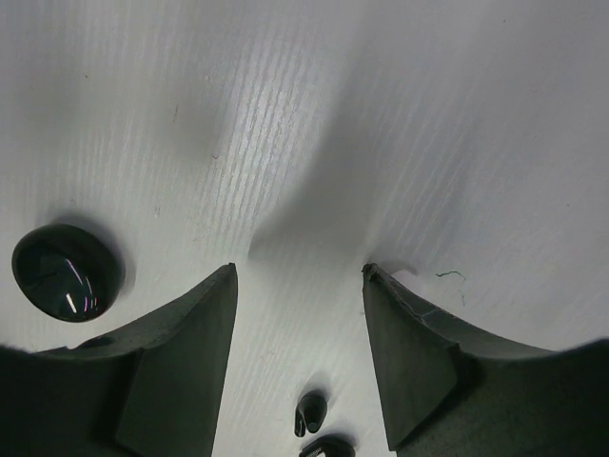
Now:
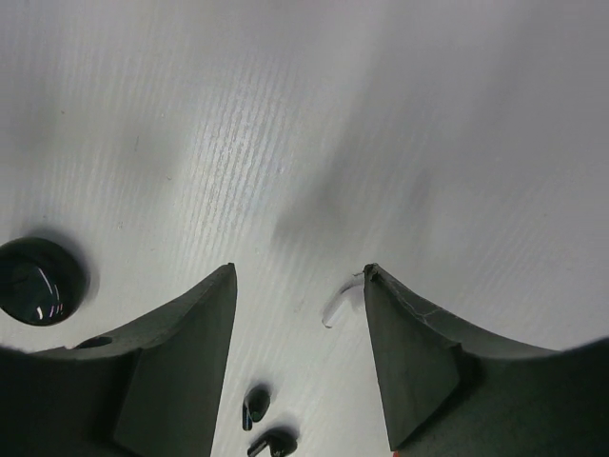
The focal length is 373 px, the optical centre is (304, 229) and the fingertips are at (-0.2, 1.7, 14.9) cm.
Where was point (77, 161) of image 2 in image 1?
[106, 135]
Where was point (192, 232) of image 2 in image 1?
[242, 221]
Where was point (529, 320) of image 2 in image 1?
out of view
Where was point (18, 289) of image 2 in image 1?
[47, 282]
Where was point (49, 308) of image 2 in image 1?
[82, 303]
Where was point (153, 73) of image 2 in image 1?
[195, 24]
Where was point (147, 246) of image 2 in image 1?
[189, 235]
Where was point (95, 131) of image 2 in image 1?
[126, 99]
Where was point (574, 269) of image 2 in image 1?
out of view
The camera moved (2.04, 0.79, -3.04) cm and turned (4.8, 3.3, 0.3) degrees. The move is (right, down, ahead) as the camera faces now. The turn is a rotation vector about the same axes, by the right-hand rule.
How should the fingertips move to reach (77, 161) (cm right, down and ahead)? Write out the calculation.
Match in image 1: (106, 135)
Lens distortion: small
Corrected for the turn = (106, 135) rotated by (-4.8, -3.3, -0.3) degrees = (81, 166)
Disparity in y = 166 − 161 = 5 px, too small to triangulate
Depth ≈ 17.9 cm
Right of the camera = (x − centre x) × depth / focal length = (77 − 304) × 17.9 / 373 = -10.9 cm
Down from the camera = (y − centre y) × depth / focal length = (161 − 229) × 17.9 / 373 = -3.3 cm
From the fingertips = (right, down, depth) − fingertips = (-10.9, -3.3, 17.9) − (-0.2, 1.7, 14.9) = (-10.7, -5.0, 3.0) cm
Would closing now pinch that exact spot? no
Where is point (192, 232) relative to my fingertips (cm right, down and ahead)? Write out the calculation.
Match in image 1: (242, 221)
Lens distortion: small
Corrected for the turn = (242, 221) rotated by (-4.8, -3.3, -0.3) degrees = (220, 253)
Disparity in x = 220 − 192 = 28 px
Pixels from centre = 220 − 304 = -84 px
Depth = (focal length × move right − pixels from centre × move ahead) / disparity = (373 × 2.04 − (-84) × (-3.04)) / 28 = (760.92 − 255.36) / 28 = 505.56 / 28 = 18.1 cm
Right of the camera = (x − centre x) × depth / focal length = (192 − 304) × 18.1 / 373 = -5.4 cm
Down from the camera = (y − centre y) × depth / focal length = (232 − 229) × 18.1 / 373 = 0.1 cm
From the fingertips = (right, down, depth) − fingertips = (-5.4, 0.1, 18.1) − (-0.2, 1.7, 14.9) = (-5.2, -1.6, 3.2) cm
Would closing now pinch that exact spot? no
